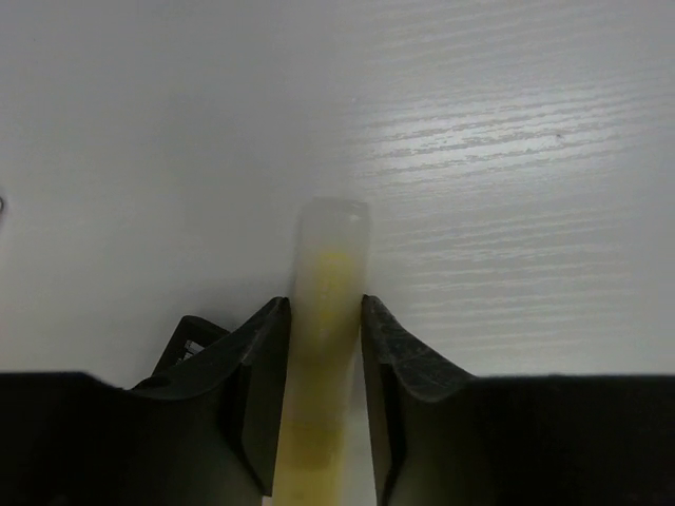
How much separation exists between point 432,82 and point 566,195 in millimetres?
62

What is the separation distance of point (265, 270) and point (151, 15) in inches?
4.04

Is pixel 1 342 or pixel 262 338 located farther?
pixel 1 342

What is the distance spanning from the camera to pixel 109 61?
0.496 ft

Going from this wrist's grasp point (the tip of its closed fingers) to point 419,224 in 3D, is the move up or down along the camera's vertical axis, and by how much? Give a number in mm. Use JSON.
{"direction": "up", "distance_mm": 29}

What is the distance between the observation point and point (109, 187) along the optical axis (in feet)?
0.503

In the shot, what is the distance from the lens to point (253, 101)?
0.149 meters

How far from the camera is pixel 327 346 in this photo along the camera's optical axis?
0.473 ft

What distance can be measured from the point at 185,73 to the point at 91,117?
0.039 m

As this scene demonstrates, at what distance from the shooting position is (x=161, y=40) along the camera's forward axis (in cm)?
15.0

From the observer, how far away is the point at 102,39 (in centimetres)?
15.1

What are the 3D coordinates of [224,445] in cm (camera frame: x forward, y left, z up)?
(6.3, 1.8, -2.9)

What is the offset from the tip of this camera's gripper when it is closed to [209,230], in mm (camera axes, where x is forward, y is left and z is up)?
(2, 42, 27)

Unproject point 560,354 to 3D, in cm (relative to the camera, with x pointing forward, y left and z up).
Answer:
(14.7, -7.9, -3.4)

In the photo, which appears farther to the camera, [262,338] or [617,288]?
[617,288]

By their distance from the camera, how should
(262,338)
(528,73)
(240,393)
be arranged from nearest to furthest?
(240,393), (262,338), (528,73)

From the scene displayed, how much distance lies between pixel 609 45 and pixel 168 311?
7.24 inches

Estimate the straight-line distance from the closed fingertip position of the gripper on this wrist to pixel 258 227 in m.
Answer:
0.037

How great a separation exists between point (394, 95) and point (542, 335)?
10.1cm

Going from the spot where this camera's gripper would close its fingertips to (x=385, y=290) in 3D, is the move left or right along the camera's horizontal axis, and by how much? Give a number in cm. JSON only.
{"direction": "right", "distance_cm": 2.2}

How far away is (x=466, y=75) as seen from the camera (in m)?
0.145

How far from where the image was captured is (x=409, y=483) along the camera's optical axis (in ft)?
0.200

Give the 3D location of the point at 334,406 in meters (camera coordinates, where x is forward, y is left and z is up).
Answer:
(0.145, 0.002, -0.052)

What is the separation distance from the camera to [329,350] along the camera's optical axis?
14.4 cm

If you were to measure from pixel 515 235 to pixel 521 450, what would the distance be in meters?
0.127

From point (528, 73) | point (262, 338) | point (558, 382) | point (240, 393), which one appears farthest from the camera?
point (528, 73)

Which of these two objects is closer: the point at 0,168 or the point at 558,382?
the point at 558,382
